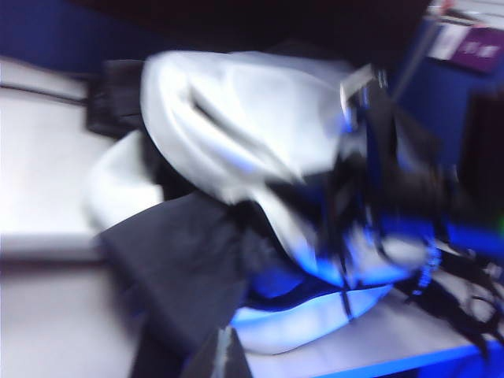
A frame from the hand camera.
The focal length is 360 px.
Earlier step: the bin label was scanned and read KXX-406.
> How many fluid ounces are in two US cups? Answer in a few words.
16 fluid ounces
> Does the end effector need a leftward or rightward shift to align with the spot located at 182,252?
left
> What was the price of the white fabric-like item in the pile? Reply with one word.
Unknown
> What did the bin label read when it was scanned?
It read KXX-406.
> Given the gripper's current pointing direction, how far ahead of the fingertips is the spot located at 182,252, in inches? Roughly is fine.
6
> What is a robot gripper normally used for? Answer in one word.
Grasping
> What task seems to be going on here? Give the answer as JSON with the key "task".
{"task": "handling a pile of cloth-like items"}
